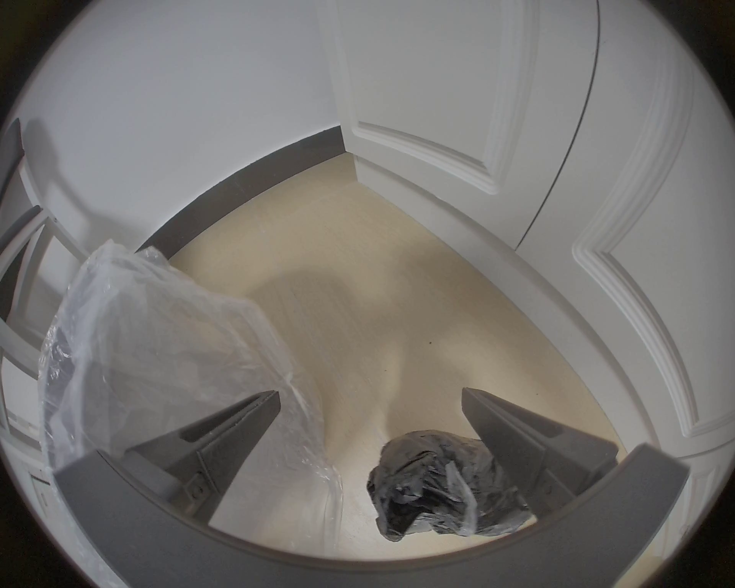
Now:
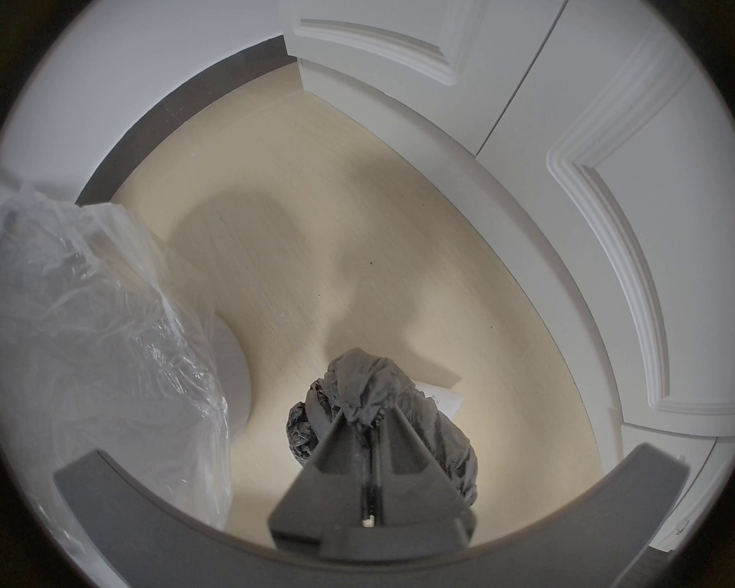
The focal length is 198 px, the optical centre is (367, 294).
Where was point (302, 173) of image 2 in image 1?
[366, 262]
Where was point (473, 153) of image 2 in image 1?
[513, 247]
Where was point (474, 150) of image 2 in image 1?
[513, 245]
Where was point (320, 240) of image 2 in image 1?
[386, 322]
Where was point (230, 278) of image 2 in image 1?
[302, 349]
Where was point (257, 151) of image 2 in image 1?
[324, 237]
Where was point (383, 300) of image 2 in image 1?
[441, 376]
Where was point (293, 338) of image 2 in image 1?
[360, 408]
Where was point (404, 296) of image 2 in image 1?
[460, 372]
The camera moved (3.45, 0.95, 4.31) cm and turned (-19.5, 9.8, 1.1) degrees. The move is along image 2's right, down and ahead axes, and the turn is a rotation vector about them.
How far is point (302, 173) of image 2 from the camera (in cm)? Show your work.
Same point in image 1: (366, 262)
Lens distortion: too large to triangulate
Depth ≈ 24.6 cm
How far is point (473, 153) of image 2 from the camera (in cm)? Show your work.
Same point in image 1: (513, 247)
Lens distortion: too large to triangulate
Depth ≈ 15.1 cm
